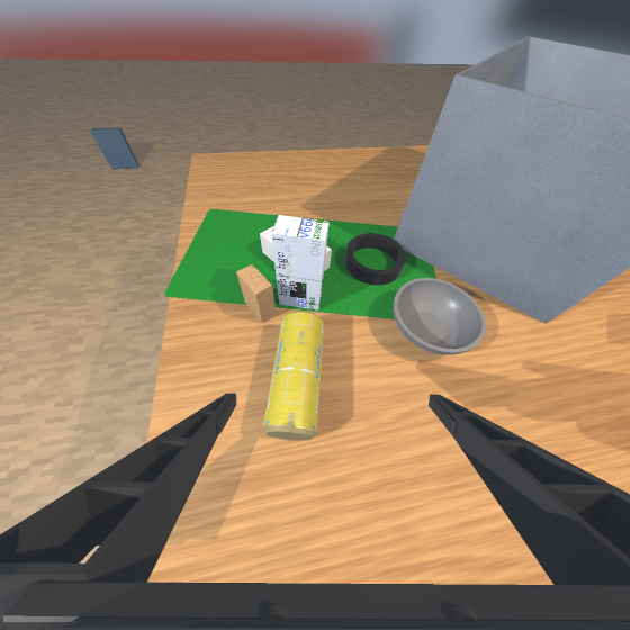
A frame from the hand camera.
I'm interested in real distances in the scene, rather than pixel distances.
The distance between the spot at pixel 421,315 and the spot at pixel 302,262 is 192 mm.
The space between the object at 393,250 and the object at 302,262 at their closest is 62 mm.
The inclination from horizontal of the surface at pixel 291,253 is 90°.
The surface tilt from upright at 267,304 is 0°.
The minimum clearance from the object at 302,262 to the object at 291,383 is 37 mm.
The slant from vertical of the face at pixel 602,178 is 0°.
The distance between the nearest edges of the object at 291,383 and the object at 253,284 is 29 mm.
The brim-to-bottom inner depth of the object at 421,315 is 36 mm.
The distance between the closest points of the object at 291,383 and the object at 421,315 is 91 mm.
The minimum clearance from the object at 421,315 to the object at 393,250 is 34 mm.
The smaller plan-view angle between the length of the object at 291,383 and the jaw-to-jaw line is 86°.
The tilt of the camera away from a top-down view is 34°.
